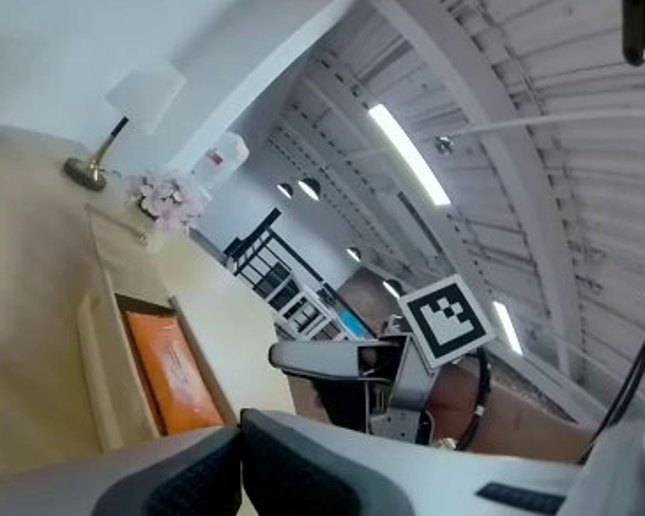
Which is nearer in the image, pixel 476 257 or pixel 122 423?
pixel 122 423

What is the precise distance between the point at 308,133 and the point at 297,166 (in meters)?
0.619

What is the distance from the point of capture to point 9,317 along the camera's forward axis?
142 millimetres

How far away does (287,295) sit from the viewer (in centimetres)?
378.8

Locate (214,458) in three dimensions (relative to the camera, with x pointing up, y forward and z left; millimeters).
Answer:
(-68, 69, 32)

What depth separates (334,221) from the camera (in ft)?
16.483

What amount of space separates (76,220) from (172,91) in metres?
0.400

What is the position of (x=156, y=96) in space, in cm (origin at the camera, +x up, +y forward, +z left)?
(41.3, 51.9, 37.3)

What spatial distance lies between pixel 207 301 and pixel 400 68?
9.765 ft

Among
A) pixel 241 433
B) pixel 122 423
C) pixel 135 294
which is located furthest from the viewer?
pixel 135 294

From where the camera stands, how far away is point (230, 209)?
14.774 feet

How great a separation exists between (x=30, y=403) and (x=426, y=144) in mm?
3668

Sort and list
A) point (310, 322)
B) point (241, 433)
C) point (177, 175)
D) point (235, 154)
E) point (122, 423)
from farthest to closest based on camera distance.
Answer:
point (310, 322), point (235, 154), point (177, 175), point (122, 423), point (241, 433)

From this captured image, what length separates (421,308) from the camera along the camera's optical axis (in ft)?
0.735

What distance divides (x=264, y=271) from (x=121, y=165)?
3056mm

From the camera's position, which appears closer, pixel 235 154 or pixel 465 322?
pixel 465 322

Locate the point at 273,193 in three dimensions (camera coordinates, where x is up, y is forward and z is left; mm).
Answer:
(1160, 4678, 842)

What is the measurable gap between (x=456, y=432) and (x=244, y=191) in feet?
15.552

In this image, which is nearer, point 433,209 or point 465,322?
point 465,322

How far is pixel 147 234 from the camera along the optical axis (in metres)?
0.500

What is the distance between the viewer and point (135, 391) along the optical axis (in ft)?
0.511

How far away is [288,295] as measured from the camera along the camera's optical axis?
12.434 feet

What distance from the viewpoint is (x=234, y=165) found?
1.898 m
